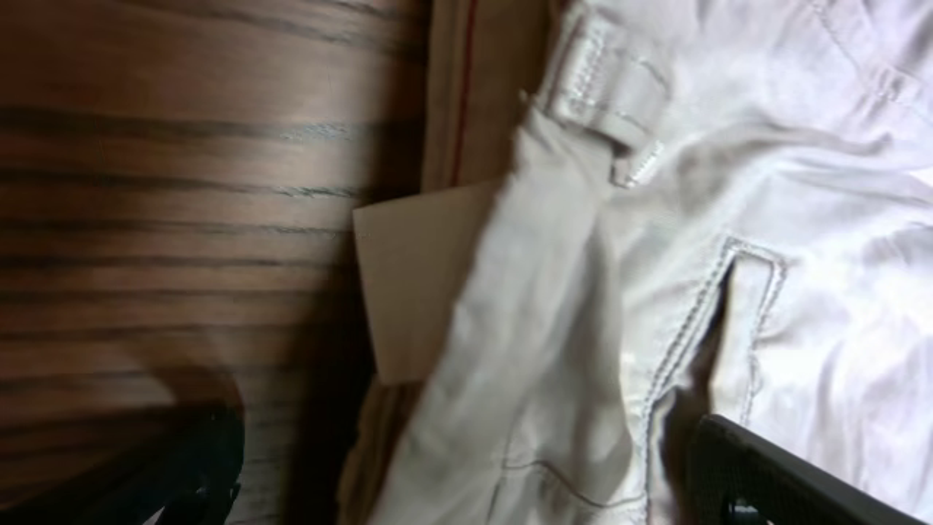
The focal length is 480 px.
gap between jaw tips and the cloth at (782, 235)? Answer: 110 mm
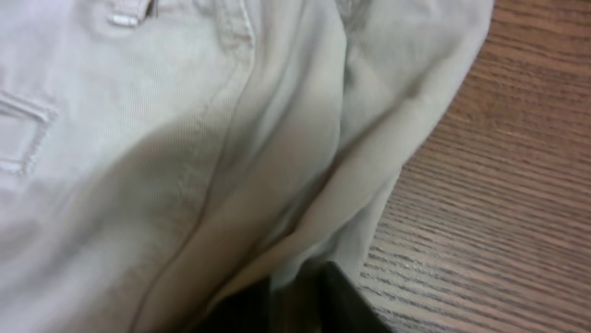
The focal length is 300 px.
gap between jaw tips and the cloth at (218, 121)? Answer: 57 mm
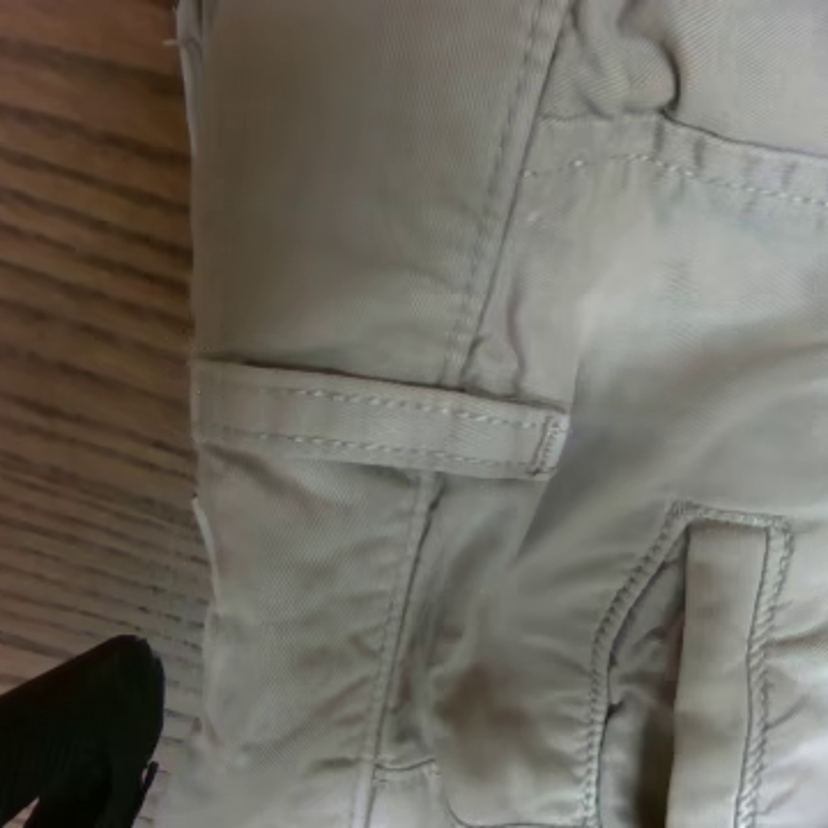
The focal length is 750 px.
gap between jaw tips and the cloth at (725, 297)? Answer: 72 mm
